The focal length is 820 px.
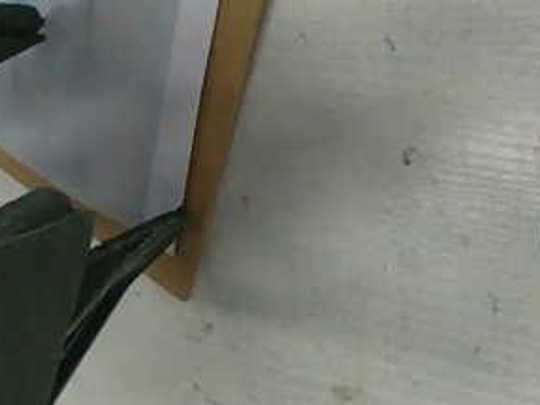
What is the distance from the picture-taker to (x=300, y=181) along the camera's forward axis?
0.808ft

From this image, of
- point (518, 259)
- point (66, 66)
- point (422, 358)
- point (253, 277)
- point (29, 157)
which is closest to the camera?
point (518, 259)

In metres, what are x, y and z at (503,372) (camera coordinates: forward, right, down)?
(0.222, 0.063, 0.045)

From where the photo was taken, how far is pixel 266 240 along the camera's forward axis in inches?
10.29

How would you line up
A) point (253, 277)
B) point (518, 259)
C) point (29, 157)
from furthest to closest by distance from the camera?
1. point (29, 157)
2. point (253, 277)
3. point (518, 259)

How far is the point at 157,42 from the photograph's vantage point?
262 millimetres

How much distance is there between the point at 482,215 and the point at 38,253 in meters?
0.123

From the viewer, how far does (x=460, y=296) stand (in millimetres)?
224

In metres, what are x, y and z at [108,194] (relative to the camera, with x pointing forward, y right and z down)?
(0.298, -0.057, -0.003)

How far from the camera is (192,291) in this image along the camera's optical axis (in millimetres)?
288

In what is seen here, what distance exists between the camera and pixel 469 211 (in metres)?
0.214

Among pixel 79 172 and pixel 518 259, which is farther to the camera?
pixel 79 172

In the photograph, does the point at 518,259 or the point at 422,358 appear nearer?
the point at 518,259

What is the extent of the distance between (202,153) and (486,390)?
0.369ft

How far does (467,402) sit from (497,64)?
0.096 metres

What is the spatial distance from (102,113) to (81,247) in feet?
0.460

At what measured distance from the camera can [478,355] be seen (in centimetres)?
22.5

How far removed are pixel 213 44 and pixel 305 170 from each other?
48mm

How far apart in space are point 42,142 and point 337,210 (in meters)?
0.129

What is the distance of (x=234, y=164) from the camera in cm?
26.1

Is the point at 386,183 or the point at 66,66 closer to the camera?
the point at 386,183

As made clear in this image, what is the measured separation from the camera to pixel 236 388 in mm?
289

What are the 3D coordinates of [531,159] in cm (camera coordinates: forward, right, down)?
(19.9, 6.5, -1.1)
